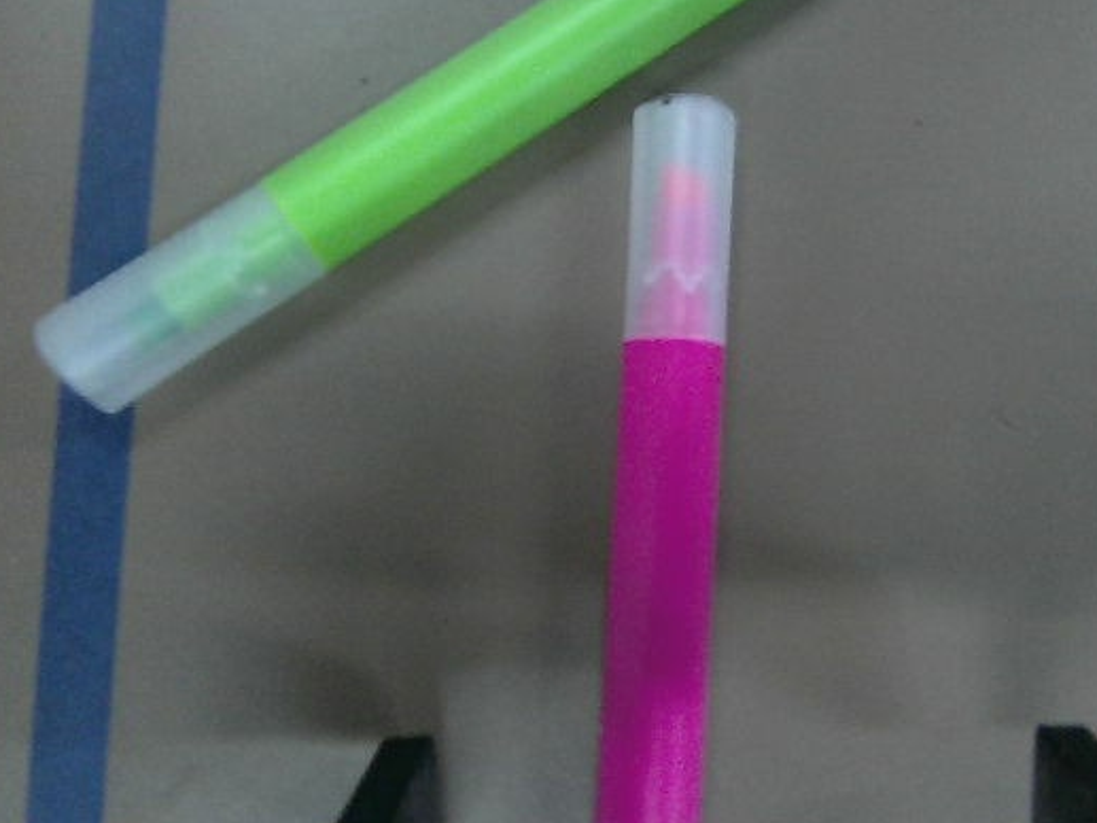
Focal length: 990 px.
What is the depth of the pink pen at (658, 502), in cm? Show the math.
Actual size ≈ 1.5 cm
Endpoints: (613, 500), (717, 506)
Size in the image = √((717 - 613)² + (506 - 500)²) = 104 px
Distance = focal length · actual size / size in the image = 990 · 1.5 / 104 = 14.3 cm
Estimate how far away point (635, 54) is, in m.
0.146
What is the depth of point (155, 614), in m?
0.140
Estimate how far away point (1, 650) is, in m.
0.136
